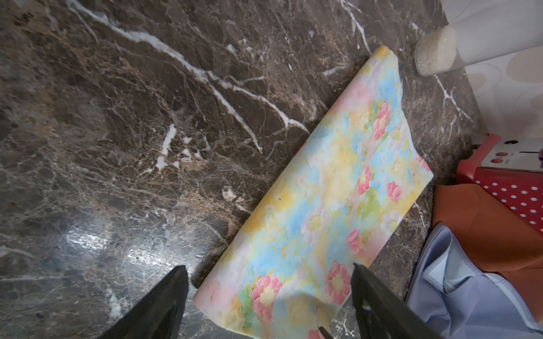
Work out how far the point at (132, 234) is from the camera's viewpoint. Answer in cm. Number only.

16.2

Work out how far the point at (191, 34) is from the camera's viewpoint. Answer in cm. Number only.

17.0

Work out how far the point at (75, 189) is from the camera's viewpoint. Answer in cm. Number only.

14.3

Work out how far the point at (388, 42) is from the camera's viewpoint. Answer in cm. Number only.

29.5

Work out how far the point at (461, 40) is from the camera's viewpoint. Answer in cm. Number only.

28.9

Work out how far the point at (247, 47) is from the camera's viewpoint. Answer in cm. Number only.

19.3

